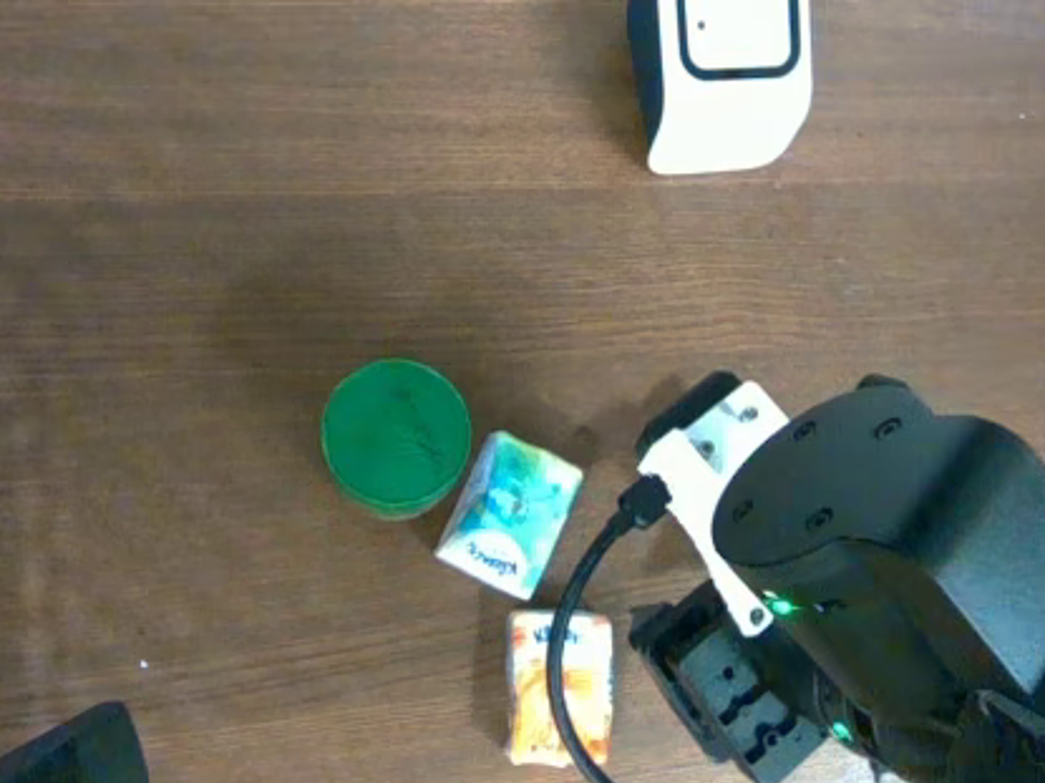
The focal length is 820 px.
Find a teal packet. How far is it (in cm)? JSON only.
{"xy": [497, 542], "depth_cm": 41.3}
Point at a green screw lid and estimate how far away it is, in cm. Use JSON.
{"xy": [396, 429], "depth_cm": 36.2}
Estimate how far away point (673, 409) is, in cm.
28.9
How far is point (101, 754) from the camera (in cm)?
8.7
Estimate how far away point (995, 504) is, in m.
0.16
